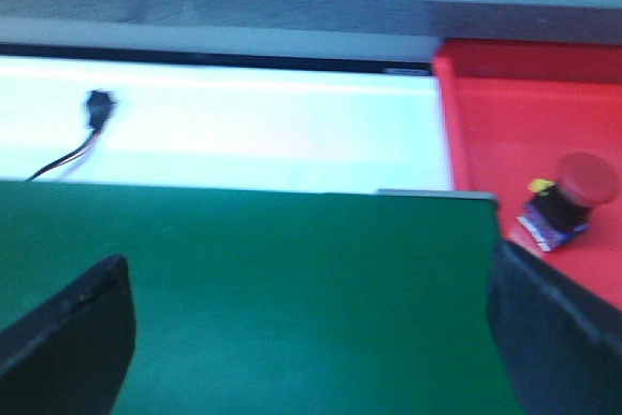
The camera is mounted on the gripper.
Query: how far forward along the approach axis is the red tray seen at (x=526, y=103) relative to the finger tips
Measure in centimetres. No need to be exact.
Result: 36 cm
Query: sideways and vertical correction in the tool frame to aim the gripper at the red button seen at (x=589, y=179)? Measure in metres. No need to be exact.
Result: right by 0.17 m, down by 0.07 m
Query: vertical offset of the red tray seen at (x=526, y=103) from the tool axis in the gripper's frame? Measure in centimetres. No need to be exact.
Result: down by 6 cm
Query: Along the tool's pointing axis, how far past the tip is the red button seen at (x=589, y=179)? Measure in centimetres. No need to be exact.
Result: 21 cm
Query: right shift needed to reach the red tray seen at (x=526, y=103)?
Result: yes
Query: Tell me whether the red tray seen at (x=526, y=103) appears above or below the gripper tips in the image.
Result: above
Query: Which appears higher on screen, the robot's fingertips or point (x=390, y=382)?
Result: the robot's fingertips
